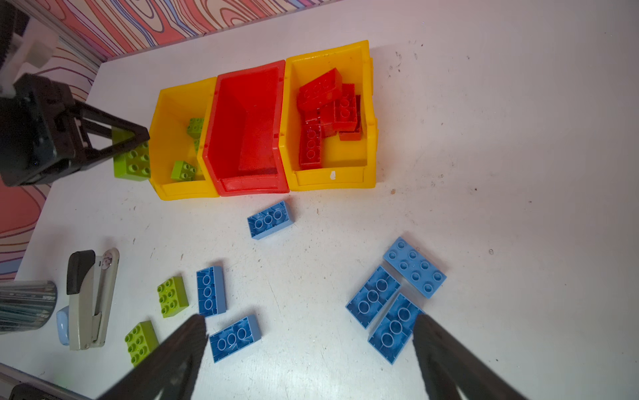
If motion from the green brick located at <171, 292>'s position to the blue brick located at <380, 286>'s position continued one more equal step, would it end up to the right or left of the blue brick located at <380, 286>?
right
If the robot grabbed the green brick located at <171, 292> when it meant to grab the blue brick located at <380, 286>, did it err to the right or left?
left
